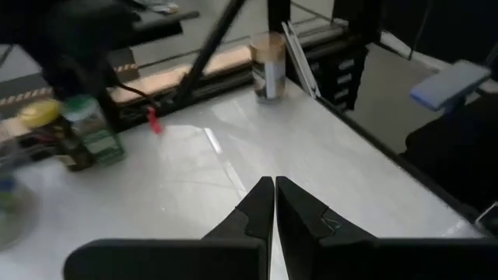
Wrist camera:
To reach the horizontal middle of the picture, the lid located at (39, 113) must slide right.
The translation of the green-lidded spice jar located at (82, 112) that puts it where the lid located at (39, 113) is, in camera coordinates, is 5.2 cm to the left, 0.2 cm down and 0.7 cm back.
